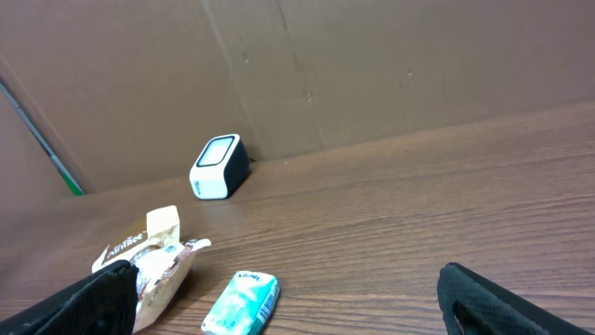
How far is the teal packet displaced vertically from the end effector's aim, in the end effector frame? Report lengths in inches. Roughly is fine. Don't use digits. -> seven inches down
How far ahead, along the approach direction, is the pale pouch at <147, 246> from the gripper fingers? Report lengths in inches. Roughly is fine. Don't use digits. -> ten inches
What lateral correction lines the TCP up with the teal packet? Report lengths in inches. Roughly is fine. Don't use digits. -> two inches left
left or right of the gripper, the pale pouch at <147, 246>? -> left
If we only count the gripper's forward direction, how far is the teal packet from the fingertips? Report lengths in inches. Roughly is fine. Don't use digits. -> five inches
